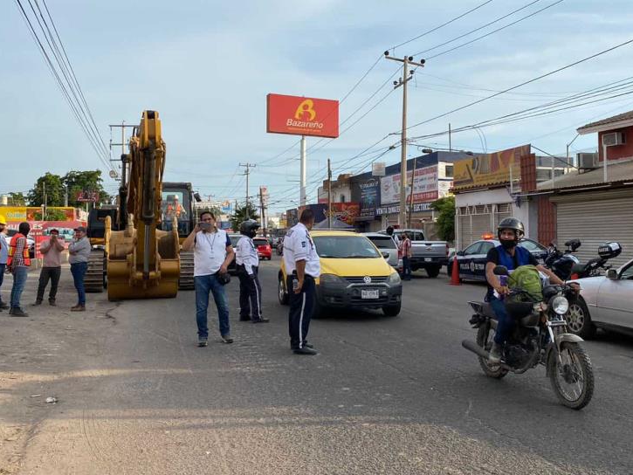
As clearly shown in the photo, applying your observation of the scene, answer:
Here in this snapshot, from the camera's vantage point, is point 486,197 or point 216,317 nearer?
point 216,317

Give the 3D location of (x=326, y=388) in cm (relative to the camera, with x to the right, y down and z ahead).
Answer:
(10, 148, 606)

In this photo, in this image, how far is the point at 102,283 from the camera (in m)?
15.7

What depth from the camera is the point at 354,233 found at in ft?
40.7

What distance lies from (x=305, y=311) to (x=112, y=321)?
185 inches

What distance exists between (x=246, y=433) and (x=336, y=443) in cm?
72

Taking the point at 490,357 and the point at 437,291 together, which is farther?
the point at 437,291

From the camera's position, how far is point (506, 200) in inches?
1054

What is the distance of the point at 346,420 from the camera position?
5.04 metres

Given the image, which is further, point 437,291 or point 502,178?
point 502,178

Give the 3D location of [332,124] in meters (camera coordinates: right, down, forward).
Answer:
(1.58, -11.37, 62.14)

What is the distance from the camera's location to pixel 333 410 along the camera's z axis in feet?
17.4

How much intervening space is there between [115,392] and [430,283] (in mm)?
14670

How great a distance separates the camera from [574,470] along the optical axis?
156 inches

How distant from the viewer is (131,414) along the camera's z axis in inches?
208

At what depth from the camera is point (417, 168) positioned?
46.3 m

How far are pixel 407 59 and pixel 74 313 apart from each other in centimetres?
2673

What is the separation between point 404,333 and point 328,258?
99.6 inches

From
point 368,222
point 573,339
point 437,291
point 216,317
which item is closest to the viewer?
point 573,339

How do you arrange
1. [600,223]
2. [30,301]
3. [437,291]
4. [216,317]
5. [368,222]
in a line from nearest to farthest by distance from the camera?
[216,317], [30,301], [437,291], [600,223], [368,222]

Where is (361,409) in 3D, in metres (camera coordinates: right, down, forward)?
(0.38, 1.48, 5.31)

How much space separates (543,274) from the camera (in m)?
5.89

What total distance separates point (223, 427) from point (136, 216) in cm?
829
